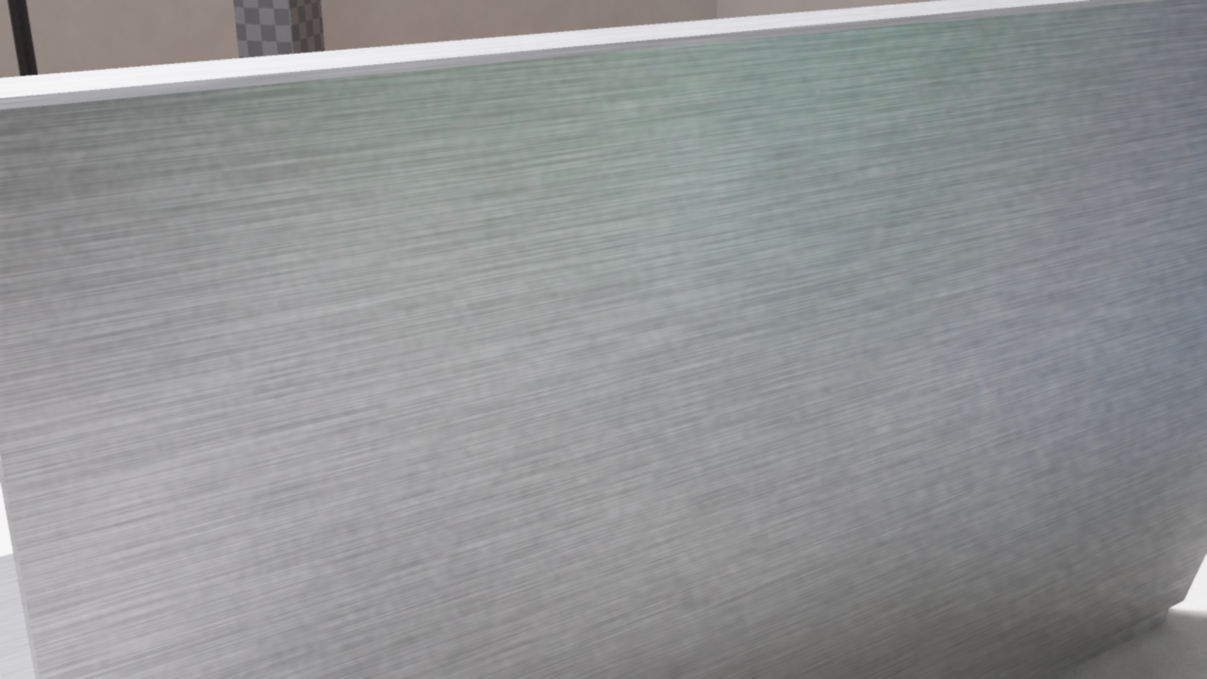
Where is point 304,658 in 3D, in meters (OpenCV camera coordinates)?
(-0.050, 0.053, 0.208)

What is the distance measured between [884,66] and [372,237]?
3.69 inches

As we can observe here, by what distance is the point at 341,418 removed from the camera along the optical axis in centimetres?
18.6

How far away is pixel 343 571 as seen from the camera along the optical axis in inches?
7.98

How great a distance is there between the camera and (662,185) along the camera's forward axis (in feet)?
0.647

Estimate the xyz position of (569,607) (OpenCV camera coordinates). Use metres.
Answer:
(-0.007, 0.052, 0.239)

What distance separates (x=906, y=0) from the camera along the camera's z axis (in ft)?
13.758

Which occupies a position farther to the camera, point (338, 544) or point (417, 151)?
point (338, 544)

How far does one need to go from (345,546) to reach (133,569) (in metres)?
0.033

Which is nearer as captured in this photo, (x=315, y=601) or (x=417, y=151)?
(x=417, y=151)

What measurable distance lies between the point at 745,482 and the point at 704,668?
2.06 inches

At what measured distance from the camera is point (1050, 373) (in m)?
0.293

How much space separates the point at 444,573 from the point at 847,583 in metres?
0.115

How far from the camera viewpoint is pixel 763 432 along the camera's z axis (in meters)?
0.244

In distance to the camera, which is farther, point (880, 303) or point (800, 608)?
point (800, 608)

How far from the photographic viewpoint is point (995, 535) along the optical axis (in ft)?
1.046

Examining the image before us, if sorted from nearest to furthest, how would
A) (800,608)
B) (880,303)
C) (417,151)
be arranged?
(417,151)
(880,303)
(800,608)

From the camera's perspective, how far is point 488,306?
191 millimetres

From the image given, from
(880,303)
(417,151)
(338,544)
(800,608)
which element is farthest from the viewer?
(800,608)

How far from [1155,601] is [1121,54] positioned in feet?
0.738

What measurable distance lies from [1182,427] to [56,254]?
0.302 m

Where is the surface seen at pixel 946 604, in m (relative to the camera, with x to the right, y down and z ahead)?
(0.089, 0.069, 0.324)

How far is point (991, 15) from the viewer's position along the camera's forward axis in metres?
0.219
